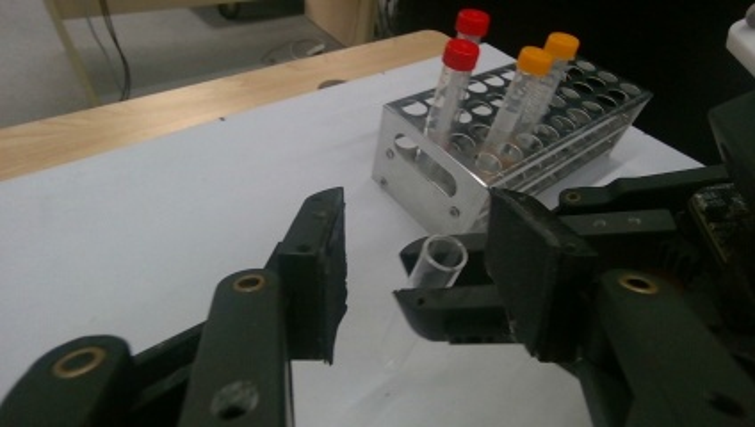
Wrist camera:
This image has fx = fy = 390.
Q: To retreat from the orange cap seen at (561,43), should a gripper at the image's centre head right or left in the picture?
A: left
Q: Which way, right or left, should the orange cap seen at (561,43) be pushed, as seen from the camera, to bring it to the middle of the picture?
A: left
